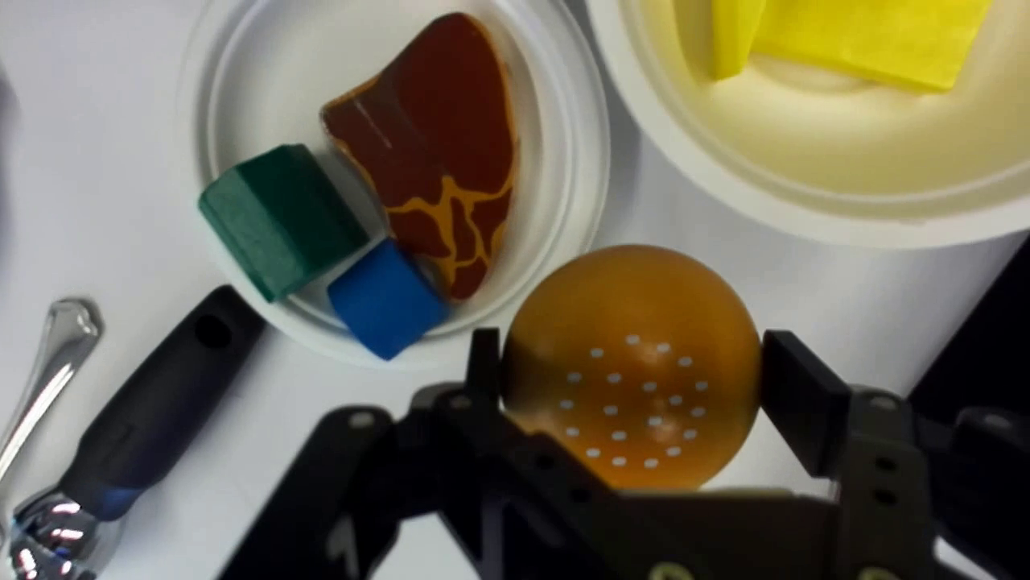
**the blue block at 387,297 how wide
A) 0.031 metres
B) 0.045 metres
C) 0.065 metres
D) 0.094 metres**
A) 0.031 metres

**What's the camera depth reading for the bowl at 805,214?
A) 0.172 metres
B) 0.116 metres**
A) 0.172 metres

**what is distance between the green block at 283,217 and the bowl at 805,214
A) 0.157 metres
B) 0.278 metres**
A) 0.157 metres

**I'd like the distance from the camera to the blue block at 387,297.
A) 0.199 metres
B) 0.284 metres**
A) 0.199 metres

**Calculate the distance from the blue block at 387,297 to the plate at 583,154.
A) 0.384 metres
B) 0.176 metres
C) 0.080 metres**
C) 0.080 metres

